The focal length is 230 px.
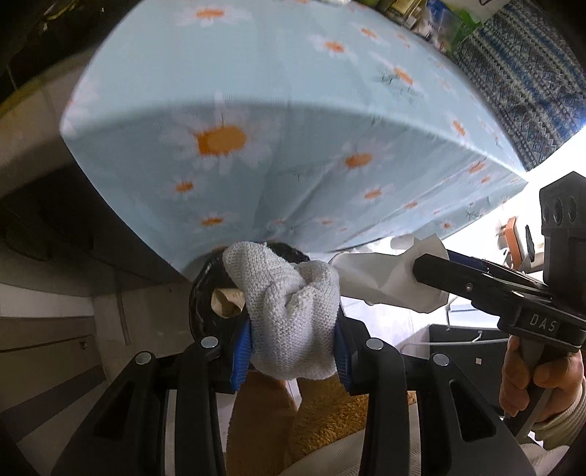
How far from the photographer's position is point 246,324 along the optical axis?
90 millimetres

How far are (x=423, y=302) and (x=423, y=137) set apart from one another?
0.400 feet

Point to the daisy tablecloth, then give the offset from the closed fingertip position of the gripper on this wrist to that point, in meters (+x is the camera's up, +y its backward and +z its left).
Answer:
[293, 147], offset (0.094, 0.001, 0.000)

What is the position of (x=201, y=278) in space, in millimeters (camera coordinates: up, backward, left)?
(-56, -352, 154)

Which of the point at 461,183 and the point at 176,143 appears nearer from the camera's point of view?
the point at 176,143

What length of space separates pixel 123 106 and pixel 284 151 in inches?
3.80

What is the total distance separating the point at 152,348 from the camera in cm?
69.8

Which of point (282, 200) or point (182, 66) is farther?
point (282, 200)

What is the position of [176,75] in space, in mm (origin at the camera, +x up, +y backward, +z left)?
(78, -71, 54)

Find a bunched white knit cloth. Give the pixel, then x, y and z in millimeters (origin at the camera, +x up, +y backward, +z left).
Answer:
(289, 312), at (-28, -91, 2)

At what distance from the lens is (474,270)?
0.331 ft

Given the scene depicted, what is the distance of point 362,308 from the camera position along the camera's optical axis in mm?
1068

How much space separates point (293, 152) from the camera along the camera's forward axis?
0.443 ft

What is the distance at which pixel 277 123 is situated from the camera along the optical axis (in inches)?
4.06

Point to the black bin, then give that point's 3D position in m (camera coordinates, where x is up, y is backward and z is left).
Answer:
(205, 292), at (-0.085, -0.375, 0.158)

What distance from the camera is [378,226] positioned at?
0.438m

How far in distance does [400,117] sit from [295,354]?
5.83 inches

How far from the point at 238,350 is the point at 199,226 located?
178mm

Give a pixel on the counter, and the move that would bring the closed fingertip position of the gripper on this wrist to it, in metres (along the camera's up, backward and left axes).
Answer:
[255,91], offset (0.103, 0.048, 0.017)

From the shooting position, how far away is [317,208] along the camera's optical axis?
0.263 m
